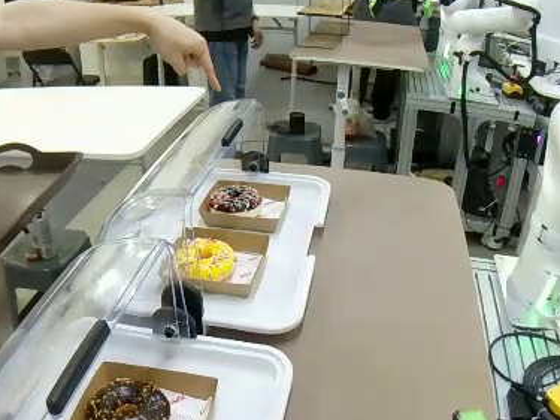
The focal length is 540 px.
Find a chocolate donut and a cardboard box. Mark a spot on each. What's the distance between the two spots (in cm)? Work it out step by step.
Chocolate donut: pixel (235, 198), depth: about 94.4 cm
Cardboard box: pixel (278, 193), depth: about 99.6 cm
Gap in the image plane: about 8.0 cm
Depth gap = 99.6 - 94.4 = 5.2 cm
Straight-line distance = sqrt(gap in the image plane^2 + depth gap^2) = sqrt(8.0^2 + 5.2^2) = 9.5 cm
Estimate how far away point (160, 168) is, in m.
0.741
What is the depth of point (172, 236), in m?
0.599
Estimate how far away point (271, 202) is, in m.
0.987
